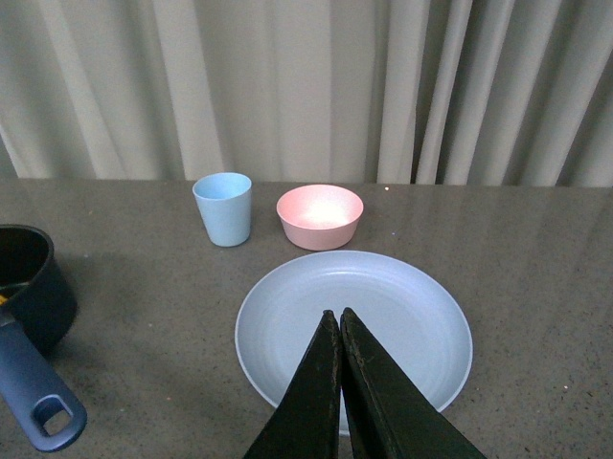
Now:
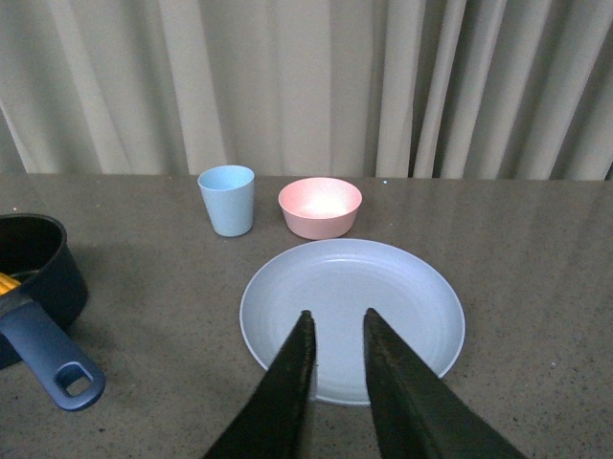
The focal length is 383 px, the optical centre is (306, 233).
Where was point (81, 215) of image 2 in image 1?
[73, 223]
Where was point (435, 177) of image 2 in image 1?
[438, 183]
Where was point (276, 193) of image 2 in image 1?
[274, 201]
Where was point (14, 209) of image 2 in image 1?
[4, 217]
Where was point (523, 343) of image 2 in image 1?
[533, 364]
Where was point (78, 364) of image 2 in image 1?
[57, 398]
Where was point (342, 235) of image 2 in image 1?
[342, 246]
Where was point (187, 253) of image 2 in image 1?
[181, 265]
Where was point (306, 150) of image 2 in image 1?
[306, 155]
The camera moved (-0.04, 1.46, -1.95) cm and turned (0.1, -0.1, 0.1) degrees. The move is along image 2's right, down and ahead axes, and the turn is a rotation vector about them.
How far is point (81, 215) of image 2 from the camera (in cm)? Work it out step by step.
Same point in image 1: (73, 223)
Lens distortion: small
Without the rotation = (73, 223) rotated by (-0.1, 0.1, -0.1) degrees = (74, 224)
Parallax in y = 224 - 215 = 9 px, too small to triangulate
Estimated depth ≈ 60.0 cm
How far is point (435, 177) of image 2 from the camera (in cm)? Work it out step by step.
Same point in image 1: (438, 183)
Lens distortion: small
Without the rotation = (438, 183) rotated by (-0.1, 0.1, -0.1) degrees = (439, 183)
Parallax in y = 183 - 177 = 6 px, too small to triangulate
Estimated depth ≈ 71.5 cm
